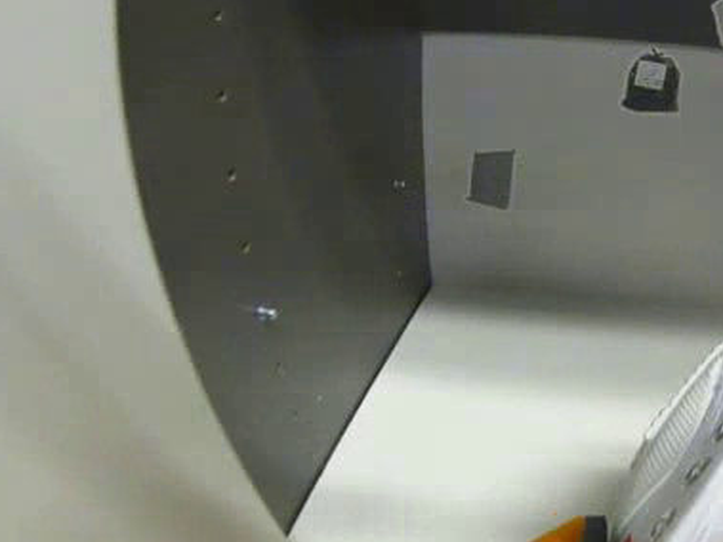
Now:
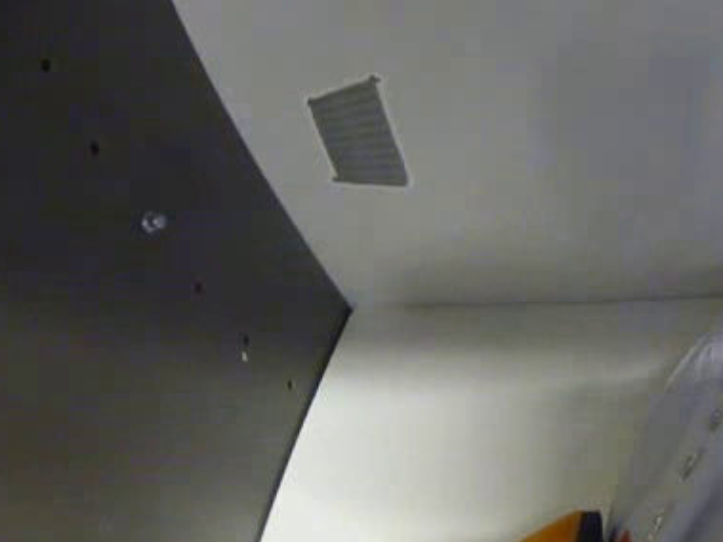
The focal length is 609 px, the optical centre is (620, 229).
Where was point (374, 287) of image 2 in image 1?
[455, 270]
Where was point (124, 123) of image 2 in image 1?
[410, 131]
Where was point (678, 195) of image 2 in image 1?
[638, 233]
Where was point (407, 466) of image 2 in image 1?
[471, 352]
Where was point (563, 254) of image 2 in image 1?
[573, 261]
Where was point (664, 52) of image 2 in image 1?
[647, 163]
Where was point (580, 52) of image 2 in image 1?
[612, 158]
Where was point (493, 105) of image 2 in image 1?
[566, 175]
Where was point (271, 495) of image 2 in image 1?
[395, 346]
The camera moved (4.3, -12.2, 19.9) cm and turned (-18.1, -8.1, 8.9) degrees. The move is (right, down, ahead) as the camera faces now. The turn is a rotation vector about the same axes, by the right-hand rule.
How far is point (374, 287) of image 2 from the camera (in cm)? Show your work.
In image 1: (455, 270)
Lens distortion: too large to triangulate
Depth ~ 24.4 cm
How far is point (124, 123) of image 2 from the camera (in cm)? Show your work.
In image 1: (410, 131)
Lens distortion: too large to triangulate
Depth ~ 12.5 cm
